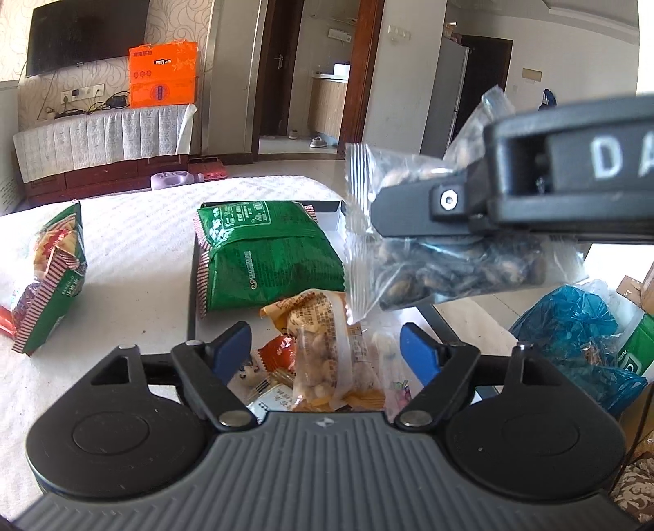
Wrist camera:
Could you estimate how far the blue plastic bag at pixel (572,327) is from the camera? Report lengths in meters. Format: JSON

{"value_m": 0.59}

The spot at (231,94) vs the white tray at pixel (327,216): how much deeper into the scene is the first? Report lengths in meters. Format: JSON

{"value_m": 1.52}

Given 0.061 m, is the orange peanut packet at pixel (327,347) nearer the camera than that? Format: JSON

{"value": false}

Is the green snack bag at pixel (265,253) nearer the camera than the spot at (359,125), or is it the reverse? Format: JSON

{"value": "green snack bag at pixel (265,253)"}

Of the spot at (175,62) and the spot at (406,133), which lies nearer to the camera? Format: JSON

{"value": "spot at (175,62)"}

